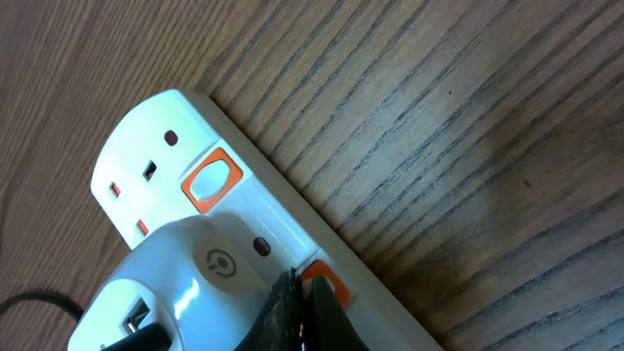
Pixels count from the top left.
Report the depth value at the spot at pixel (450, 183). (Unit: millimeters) Approx. 102 millimeters
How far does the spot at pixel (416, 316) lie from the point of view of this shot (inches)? Approx. 4.3 inches
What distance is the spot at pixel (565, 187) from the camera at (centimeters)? Approx. 9.0 centimeters
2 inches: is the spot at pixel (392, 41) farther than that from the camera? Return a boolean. True
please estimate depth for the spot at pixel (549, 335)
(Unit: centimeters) Approx. 9.4 centimeters
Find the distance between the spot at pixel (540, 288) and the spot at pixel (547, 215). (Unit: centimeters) Approx. 2.2 centimeters
